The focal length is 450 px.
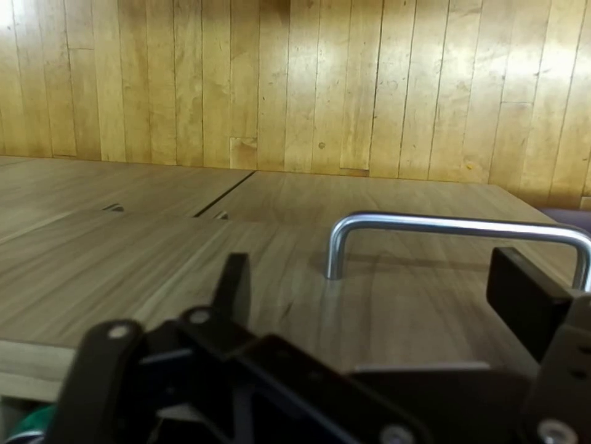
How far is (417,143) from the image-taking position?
2.896 ft

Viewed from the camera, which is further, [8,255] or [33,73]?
[33,73]

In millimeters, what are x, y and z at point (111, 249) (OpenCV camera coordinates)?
(-91, 13, 219)

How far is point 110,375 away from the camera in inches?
3.51

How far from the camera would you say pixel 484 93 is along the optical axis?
84.4 centimetres

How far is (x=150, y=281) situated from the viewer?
0.605 feet

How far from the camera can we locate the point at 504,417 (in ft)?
0.266

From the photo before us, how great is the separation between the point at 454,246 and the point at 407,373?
164mm

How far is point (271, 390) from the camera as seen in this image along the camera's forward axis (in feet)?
0.271

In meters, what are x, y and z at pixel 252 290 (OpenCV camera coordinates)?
(-0.017, 0.028, 0.180)

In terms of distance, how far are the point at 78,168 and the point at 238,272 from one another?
794mm

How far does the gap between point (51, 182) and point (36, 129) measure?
0.378 m

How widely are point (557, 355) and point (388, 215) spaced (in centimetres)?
10.3

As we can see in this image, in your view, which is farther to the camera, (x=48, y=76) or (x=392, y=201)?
(x=48, y=76)

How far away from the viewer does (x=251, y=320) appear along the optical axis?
0.157 metres

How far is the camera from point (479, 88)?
843 millimetres

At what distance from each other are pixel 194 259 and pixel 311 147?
0.727 meters

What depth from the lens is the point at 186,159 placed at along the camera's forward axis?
953 millimetres

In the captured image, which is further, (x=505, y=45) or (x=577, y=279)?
(x=505, y=45)

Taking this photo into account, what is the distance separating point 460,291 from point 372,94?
0.738m

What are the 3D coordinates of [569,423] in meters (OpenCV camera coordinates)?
(0.042, 0.031, 0.071)

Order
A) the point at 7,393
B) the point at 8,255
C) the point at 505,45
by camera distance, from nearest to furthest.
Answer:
the point at 7,393, the point at 8,255, the point at 505,45

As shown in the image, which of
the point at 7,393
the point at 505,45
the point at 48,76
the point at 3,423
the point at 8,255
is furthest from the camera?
the point at 48,76
